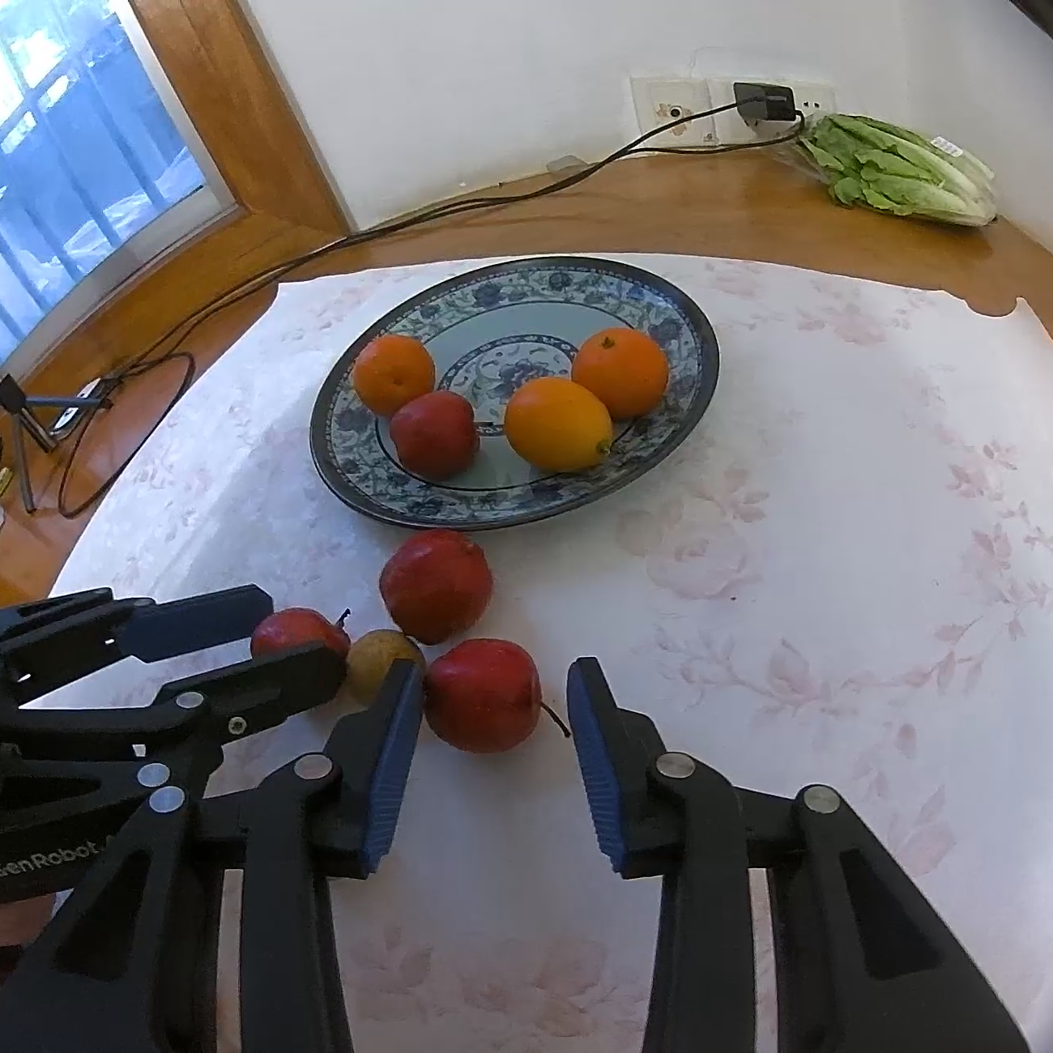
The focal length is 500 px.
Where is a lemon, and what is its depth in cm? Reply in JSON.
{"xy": [560, 424], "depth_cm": 15.2}
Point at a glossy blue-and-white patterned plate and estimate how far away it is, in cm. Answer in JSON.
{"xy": [692, 325], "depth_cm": 18.3}
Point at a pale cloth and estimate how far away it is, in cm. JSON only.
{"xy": [862, 608], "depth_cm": 12.1}
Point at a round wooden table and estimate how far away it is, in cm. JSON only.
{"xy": [659, 203], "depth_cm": 31.7}
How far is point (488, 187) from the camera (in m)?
0.43
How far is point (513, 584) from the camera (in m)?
0.16
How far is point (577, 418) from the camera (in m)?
0.15
